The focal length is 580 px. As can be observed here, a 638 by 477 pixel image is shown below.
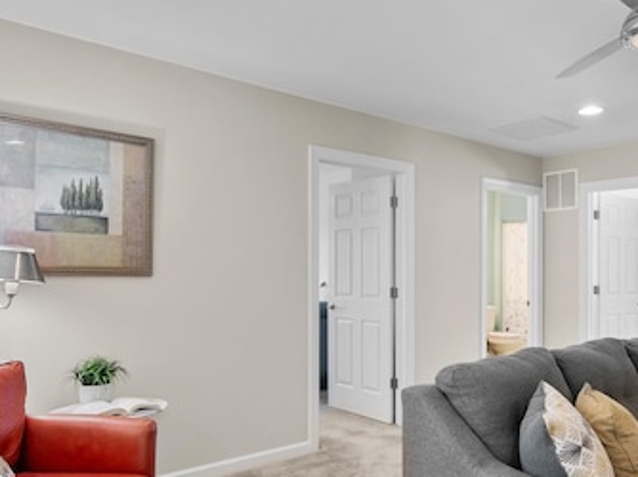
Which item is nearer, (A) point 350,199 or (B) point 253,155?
(B) point 253,155

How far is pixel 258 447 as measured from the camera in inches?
142

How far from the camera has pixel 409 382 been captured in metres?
4.44

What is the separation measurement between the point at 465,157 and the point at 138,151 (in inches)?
108

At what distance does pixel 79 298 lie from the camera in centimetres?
311

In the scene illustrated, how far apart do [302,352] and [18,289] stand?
5.49 feet

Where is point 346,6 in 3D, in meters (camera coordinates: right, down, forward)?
(0.14, -1.01, 2.65)

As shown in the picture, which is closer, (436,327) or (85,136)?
(85,136)

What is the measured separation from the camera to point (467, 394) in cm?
183

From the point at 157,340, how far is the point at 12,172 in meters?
1.08

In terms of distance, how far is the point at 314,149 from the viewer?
4.01m

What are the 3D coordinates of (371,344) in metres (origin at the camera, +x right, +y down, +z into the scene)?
(0.46, 0.90, 4.75)

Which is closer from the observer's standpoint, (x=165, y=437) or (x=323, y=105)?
(x=165, y=437)

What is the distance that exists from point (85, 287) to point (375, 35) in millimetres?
1948

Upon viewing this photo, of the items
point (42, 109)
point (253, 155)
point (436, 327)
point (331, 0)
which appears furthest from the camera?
point (436, 327)

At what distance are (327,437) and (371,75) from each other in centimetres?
255

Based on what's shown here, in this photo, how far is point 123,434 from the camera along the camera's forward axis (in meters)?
2.26

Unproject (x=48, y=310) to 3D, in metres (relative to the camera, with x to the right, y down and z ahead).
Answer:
(-1.31, 0.37, 3.02)

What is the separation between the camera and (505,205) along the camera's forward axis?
7286 millimetres

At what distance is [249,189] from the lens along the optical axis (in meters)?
3.71

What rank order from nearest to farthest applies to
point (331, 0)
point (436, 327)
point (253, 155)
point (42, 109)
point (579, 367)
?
point (579, 367), point (331, 0), point (42, 109), point (253, 155), point (436, 327)

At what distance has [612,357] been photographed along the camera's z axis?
2.34 m

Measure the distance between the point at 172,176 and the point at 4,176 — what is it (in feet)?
2.65
